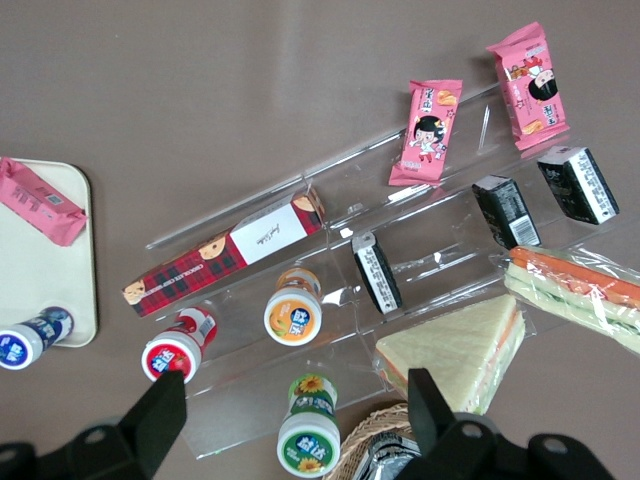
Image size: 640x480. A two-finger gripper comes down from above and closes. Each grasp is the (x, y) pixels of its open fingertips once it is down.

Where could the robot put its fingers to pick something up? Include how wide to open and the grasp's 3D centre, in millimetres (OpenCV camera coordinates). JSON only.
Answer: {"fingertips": [[394, 130], [451, 140]], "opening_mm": 68, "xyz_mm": [115, -123, 449]}

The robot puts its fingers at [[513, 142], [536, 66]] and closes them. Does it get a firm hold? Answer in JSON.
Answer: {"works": false, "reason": "too_narrow"}

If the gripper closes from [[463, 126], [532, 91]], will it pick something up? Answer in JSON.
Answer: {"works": false, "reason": "finger_hits_object"}

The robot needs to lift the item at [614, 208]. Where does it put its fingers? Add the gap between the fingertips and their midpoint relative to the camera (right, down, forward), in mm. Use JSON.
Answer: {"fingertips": [[526, 176], [598, 145]], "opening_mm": 73, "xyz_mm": [236, -78, 378]}

